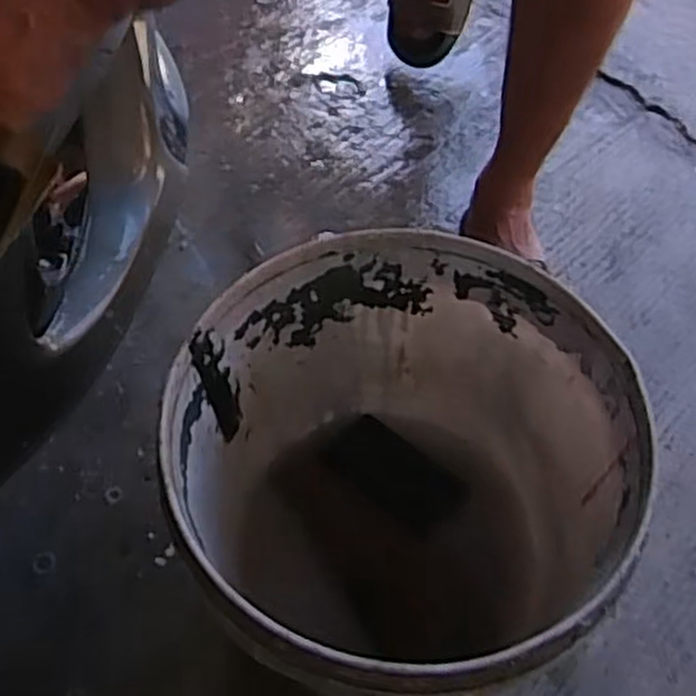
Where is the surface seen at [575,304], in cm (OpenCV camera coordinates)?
(15.5, -3.0, 54.5)

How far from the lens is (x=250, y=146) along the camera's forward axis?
3.432 feet

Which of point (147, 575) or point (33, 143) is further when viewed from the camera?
point (147, 575)

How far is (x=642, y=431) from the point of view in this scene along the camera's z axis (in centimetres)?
49.6

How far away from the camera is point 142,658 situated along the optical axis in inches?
28.28

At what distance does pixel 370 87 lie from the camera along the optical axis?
3.633 ft

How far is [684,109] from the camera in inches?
42.53

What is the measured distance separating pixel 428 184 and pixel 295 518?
1.604ft

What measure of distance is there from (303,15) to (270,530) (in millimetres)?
855

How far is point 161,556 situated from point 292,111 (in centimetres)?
62.7

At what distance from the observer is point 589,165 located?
1.04 meters

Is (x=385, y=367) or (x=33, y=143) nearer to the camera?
(x=33, y=143)

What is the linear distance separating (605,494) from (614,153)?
0.64 m

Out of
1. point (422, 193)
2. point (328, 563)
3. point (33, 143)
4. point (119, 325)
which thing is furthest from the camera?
point (422, 193)

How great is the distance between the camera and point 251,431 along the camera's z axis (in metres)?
0.67

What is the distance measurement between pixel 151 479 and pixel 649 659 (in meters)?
0.49

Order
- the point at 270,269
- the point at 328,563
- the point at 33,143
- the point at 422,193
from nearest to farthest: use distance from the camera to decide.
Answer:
1. the point at 33,143
2. the point at 270,269
3. the point at 328,563
4. the point at 422,193

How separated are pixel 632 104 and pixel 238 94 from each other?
1.775ft

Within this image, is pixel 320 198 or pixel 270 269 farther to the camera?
pixel 320 198

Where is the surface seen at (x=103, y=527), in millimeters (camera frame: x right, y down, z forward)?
(-237, 174, 771)

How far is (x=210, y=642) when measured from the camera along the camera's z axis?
73.0cm

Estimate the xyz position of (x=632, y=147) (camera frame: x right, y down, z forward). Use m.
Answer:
(0.376, -0.265, 1.049)

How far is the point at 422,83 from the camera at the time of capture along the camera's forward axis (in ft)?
3.65
